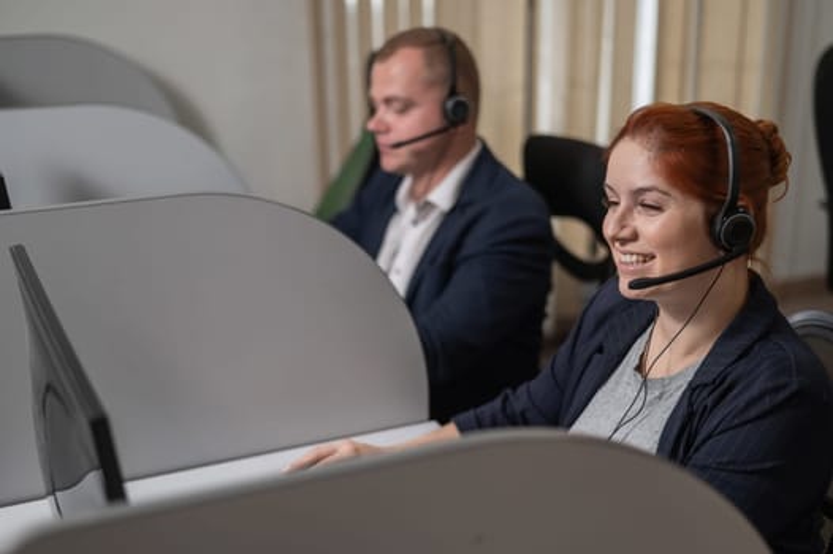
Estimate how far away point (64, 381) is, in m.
0.725
